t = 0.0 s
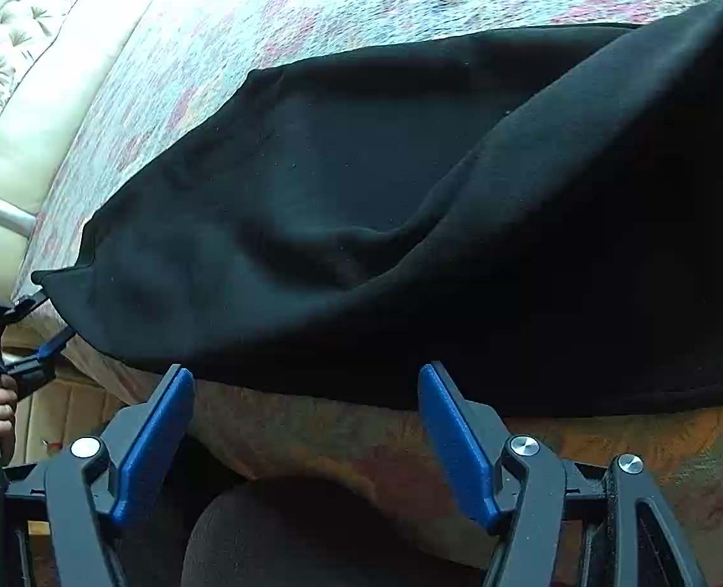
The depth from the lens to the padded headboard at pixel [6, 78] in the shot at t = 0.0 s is 71 cm.
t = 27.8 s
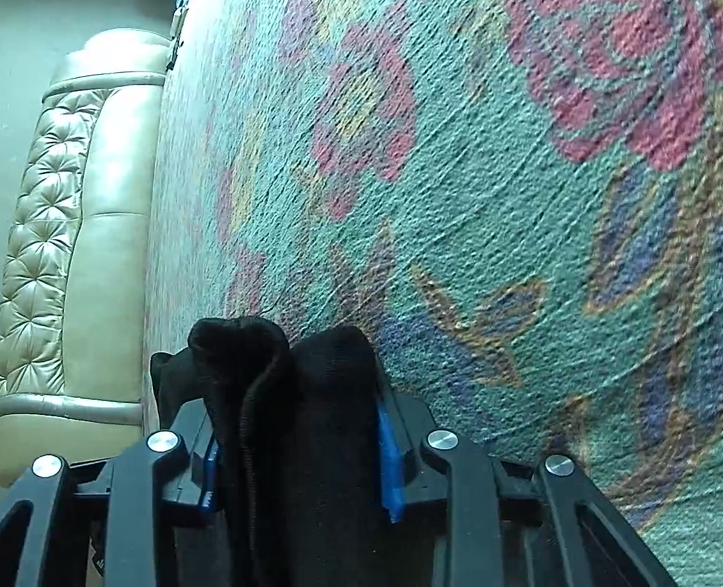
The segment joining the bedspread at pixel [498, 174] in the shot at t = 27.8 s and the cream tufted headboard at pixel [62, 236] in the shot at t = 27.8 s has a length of 145 cm.
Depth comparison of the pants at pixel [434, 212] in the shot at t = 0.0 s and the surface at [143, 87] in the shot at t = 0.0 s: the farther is the surface at [143, 87] in the shot at t = 0.0 s.
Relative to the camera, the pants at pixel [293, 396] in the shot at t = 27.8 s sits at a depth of 10 cm.
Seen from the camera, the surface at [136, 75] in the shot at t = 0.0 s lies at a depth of 52 cm.
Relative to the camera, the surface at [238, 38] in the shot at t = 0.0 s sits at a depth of 30 cm.
